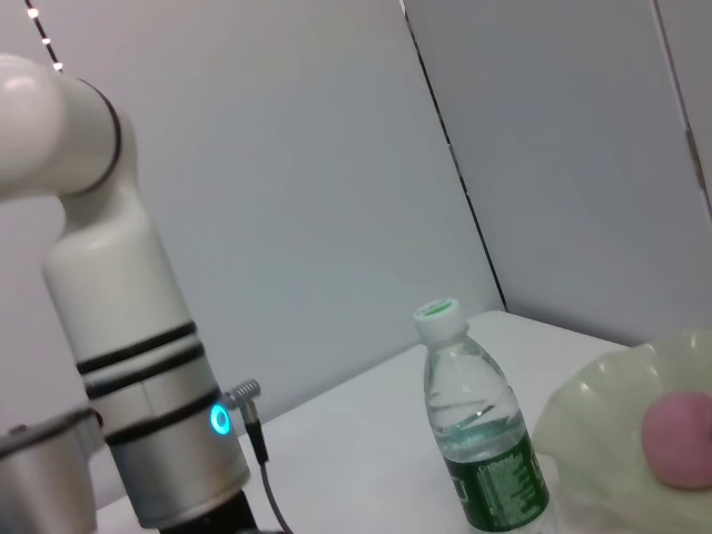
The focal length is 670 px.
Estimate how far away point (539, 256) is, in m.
0.781
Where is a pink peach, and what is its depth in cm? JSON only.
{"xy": [681, 439], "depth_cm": 44.2}
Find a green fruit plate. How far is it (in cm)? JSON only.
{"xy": [600, 422], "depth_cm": 51.0}
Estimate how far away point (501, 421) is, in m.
0.426
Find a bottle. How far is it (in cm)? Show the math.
Pixel: (481, 444)
Edges: (435, 437), (519, 407)
Span in the image = sqrt((519 - 435)**2 + (437 - 407)**2) = 89 px
Actual span ~ 5.7 cm
Distance = focal length * actual span / span in the image = 670 * 5.7 / 89 = 42.9 cm
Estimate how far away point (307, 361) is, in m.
0.848
